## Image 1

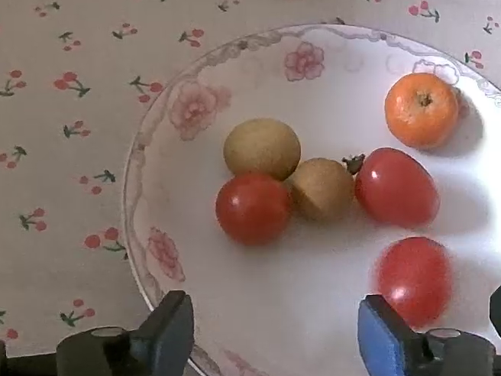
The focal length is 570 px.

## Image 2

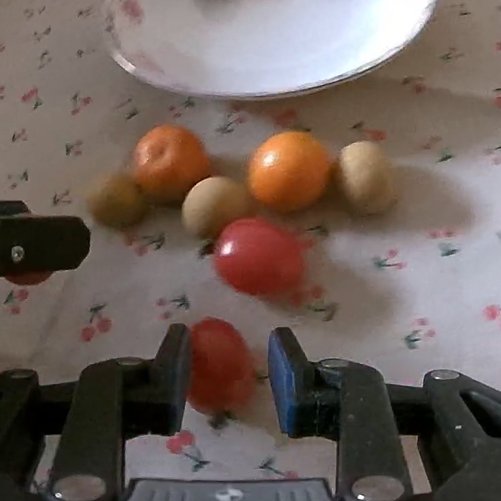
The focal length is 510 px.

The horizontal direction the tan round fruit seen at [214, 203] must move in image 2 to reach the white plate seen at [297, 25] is right.
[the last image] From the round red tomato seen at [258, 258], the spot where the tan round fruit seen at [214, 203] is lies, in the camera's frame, 1.7 centimeters left, 2.1 centimeters up and 1.7 centimeters forward.
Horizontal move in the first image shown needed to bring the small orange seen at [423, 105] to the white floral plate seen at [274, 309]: left.
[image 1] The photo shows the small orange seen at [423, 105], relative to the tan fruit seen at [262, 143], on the right.
